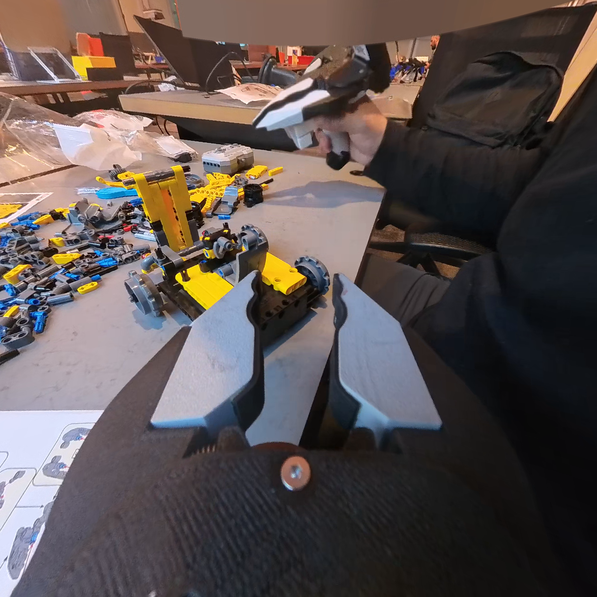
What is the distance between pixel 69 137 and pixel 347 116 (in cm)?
40.8

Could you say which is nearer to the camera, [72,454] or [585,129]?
[72,454]

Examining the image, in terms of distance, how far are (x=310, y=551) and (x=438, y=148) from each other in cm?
43.7

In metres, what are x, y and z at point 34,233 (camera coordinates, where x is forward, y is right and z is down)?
(0.302, -0.318, -0.078)

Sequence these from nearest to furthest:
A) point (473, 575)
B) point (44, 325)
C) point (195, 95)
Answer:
point (473, 575) < point (44, 325) < point (195, 95)

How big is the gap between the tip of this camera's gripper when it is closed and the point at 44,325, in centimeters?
21.1

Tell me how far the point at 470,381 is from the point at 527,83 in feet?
3.42

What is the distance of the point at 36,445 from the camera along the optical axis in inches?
5.44

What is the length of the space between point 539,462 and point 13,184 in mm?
706

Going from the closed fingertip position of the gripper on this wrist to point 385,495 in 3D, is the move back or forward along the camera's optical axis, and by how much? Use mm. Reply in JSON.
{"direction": "back", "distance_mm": 106}

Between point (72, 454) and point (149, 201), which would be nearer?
point (72, 454)

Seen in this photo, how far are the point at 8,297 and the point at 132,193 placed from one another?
0.23m

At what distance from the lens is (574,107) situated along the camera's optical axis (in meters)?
0.22

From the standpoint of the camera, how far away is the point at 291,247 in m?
0.30

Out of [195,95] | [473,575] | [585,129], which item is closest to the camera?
[473,575]

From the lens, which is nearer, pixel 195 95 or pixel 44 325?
pixel 44 325

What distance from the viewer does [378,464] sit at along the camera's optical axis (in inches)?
2.02

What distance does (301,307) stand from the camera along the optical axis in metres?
0.20

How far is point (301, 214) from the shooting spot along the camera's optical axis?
1.192 feet

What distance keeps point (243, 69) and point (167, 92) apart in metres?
2.68

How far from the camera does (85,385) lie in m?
0.17

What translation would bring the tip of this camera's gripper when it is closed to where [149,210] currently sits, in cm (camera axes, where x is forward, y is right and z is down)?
(6.1, -12.7, -6.0)

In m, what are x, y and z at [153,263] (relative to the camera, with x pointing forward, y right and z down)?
(0.225, -0.130, -0.031)

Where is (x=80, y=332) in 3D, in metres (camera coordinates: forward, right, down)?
(0.197, -0.171, 0.027)

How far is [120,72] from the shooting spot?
1636mm

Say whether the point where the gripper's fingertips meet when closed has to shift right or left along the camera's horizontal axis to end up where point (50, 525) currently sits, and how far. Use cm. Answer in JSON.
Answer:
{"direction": "left", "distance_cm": 4.6}

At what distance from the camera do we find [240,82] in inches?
36.07
